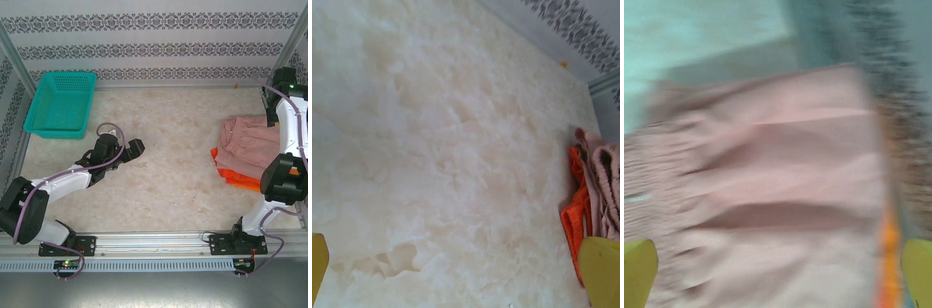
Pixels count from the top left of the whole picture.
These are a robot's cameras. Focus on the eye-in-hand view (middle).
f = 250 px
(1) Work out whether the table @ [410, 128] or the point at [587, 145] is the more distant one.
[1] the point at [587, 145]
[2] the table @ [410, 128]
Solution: 1
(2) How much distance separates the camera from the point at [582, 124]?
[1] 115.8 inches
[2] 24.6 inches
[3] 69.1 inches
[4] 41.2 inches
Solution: 2
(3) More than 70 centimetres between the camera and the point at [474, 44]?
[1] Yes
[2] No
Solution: 2
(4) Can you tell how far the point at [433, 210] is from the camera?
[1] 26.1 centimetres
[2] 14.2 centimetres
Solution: 1
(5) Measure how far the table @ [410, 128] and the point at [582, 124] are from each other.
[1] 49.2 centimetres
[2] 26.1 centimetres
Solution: 1
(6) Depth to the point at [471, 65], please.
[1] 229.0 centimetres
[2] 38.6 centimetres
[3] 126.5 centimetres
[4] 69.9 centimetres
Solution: 2
